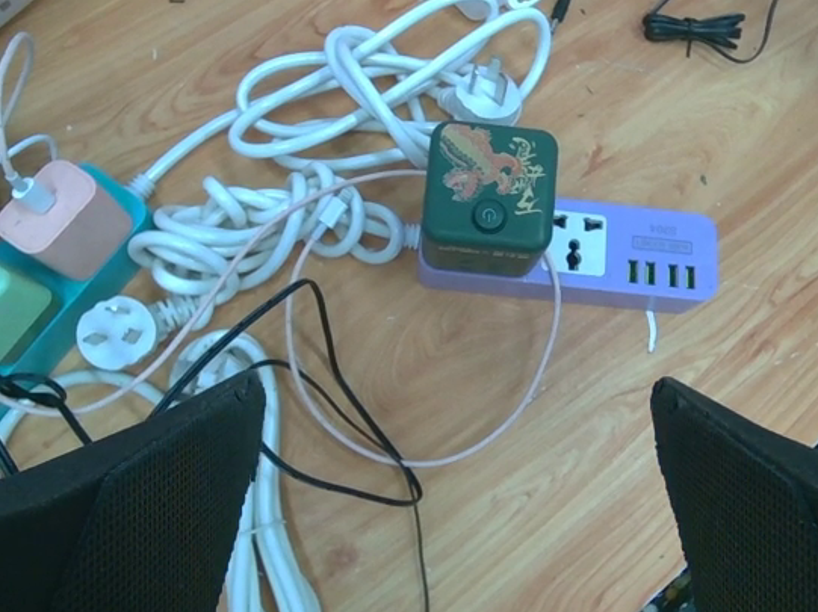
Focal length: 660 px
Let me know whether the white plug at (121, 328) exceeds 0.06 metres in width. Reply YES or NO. NO
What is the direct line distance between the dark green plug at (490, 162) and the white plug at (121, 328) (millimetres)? approx. 187 millimetres
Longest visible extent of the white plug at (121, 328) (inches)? approx. 2.1 inches
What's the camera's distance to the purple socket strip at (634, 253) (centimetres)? approx. 34.4 centimetres
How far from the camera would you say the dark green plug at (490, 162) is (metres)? approx. 0.282 metres
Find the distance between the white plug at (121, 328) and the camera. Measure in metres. approx. 0.303 metres
